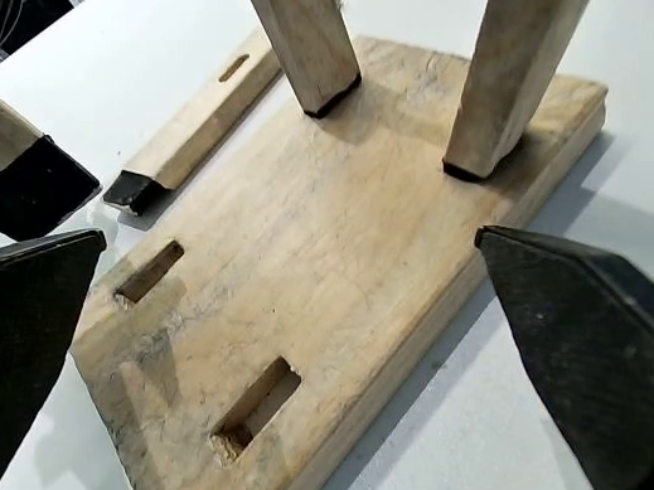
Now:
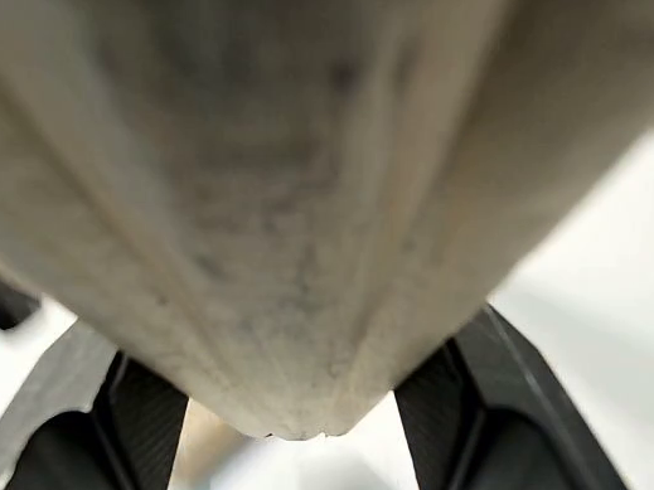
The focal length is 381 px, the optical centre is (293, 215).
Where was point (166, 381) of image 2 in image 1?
on the gripper
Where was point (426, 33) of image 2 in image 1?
out of view
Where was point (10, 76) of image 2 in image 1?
out of view
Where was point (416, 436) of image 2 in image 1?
on the gripper
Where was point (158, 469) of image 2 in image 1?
on the gripper
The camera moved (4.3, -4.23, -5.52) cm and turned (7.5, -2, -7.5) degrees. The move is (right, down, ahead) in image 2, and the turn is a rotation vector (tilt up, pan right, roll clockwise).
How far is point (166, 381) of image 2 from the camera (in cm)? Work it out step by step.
Match in image 1: it moves with the camera, so can't triangulate
Depth by eye ≈ 7.2 cm
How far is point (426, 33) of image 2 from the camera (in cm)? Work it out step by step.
Match in image 1: out of view, so can't triangulate
Depth by eye ≈ 3.6 cm
